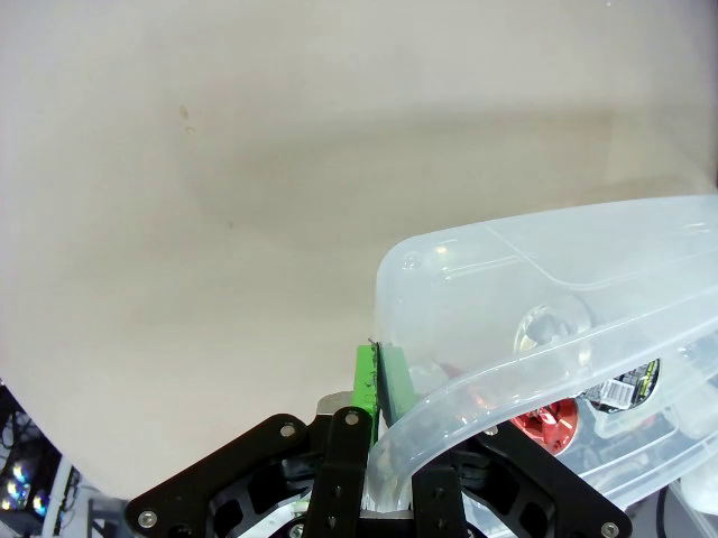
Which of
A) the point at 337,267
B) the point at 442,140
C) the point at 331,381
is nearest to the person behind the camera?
the point at 442,140

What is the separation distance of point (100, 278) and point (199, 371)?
0.13 m

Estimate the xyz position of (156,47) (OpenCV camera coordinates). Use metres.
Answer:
(-0.138, -0.155, 0.222)

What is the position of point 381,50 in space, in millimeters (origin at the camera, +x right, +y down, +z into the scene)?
(16, -157, 254)

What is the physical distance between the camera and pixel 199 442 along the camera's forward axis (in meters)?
0.41

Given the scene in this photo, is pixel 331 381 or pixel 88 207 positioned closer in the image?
pixel 88 207

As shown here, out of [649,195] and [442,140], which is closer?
[442,140]

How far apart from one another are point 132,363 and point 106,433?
0.419 feet

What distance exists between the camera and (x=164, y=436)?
39.2cm

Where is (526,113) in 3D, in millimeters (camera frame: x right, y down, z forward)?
(137, -132, 295)

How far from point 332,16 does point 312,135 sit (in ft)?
0.28

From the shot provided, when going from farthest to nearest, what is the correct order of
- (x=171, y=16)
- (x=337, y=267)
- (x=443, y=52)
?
(x=337, y=267) → (x=443, y=52) → (x=171, y=16)

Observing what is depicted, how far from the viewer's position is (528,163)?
12.50 inches

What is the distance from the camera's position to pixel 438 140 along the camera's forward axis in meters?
0.29

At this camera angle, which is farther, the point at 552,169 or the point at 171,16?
the point at 552,169

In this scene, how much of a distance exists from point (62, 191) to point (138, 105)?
0.09 metres

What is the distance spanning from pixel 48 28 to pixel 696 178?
665 mm

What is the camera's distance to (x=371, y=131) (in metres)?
0.28

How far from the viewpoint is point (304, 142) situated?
0.28 metres

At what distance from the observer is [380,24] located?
0.801 feet

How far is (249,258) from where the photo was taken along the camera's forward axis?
1.026ft

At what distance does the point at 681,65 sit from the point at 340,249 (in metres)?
0.41

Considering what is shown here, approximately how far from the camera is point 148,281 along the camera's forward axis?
11.97 inches
